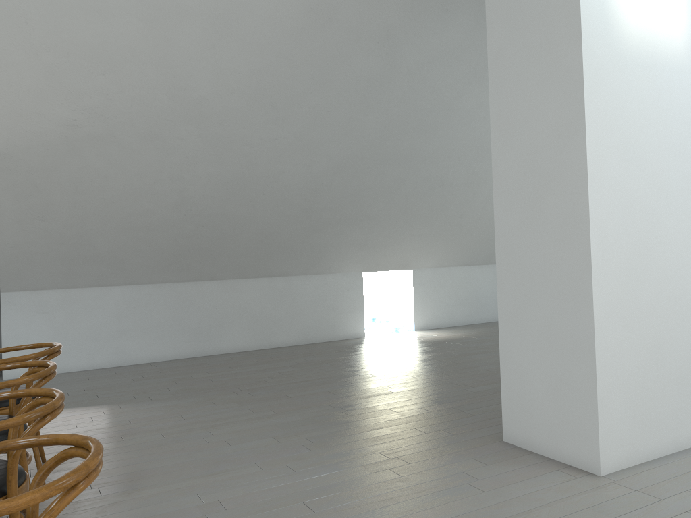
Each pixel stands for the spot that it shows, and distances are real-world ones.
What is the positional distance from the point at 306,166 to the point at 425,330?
3.72m

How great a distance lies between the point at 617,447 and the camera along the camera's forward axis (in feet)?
10.3

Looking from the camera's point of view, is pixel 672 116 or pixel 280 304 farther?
pixel 280 304

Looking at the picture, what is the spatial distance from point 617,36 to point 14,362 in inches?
145

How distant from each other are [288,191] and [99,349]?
2.77 m

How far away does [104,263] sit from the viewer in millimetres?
6386

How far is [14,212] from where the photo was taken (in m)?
5.41

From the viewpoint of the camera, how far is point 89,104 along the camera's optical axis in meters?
4.76

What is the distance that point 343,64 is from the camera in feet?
17.3

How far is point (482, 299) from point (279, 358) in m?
3.86

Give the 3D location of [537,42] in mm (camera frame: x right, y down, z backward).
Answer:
(1086, -1121, -3382)

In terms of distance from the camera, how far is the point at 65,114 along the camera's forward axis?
15.6 feet

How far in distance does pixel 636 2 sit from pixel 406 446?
2.90 m

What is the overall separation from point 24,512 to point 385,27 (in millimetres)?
4325

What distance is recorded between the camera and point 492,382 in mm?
5278

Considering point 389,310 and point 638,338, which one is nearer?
point 638,338

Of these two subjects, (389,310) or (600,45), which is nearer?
(600,45)

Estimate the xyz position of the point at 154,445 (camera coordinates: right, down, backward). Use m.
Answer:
(-1.23, 1.32, -3.86)

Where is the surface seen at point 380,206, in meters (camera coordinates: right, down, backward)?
(0.42, -0.42, -7.19)

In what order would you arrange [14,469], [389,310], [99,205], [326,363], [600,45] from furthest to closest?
[389,310] → [326,363] → [99,205] → [600,45] → [14,469]

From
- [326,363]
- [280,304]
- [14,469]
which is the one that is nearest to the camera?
[14,469]

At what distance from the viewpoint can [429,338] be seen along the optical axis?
313 inches

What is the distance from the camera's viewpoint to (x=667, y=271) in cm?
341
